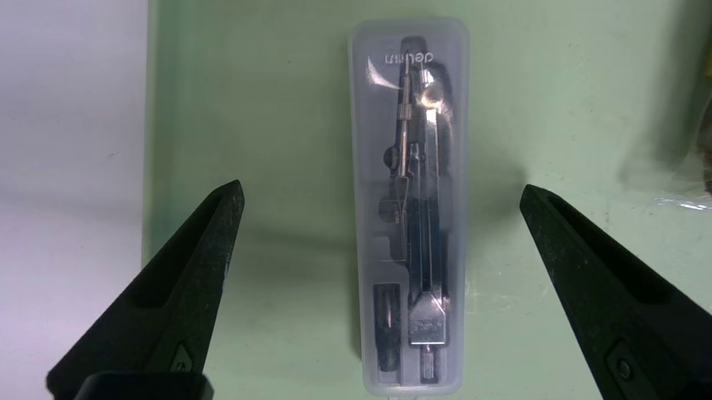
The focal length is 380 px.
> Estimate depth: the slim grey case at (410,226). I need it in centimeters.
12.6 cm.
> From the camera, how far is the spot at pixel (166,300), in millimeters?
Around 75 mm.
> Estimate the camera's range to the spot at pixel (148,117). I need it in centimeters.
Around 12.9 cm.
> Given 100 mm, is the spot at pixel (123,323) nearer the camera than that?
Yes
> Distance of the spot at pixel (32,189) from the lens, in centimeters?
Its depth is about 13.5 cm.
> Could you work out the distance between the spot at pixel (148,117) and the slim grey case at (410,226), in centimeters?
Looks like 9.8 cm.
